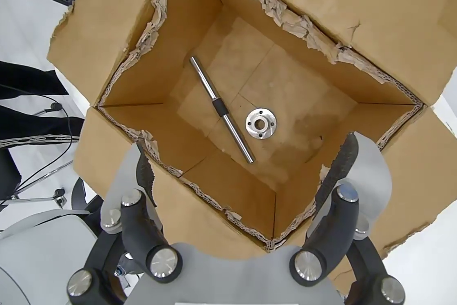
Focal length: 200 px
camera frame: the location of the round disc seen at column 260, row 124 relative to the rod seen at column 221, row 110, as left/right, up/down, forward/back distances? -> Right by 2.9 inches, then down by 1.1 inches, then back by 0.1 inches
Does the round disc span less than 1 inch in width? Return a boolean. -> False
